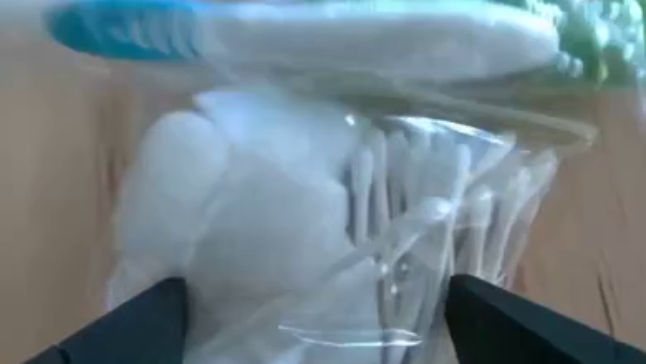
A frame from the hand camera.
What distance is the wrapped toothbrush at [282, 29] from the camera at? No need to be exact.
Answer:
roughly 9 centimetres
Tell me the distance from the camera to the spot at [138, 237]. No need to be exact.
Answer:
roughly 10 centimetres
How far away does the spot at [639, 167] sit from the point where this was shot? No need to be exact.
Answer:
roughly 12 centimetres
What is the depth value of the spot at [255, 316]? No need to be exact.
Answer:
roughly 9 centimetres
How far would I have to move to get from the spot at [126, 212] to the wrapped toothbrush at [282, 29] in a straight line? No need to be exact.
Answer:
roughly 4 centimetres
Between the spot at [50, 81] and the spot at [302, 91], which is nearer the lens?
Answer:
the spot at [302, 91]
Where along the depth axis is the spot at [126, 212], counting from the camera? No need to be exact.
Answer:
roughly 10 centimetres
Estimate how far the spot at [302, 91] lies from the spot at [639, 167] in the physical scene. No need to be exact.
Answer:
roughly 7 centimetres
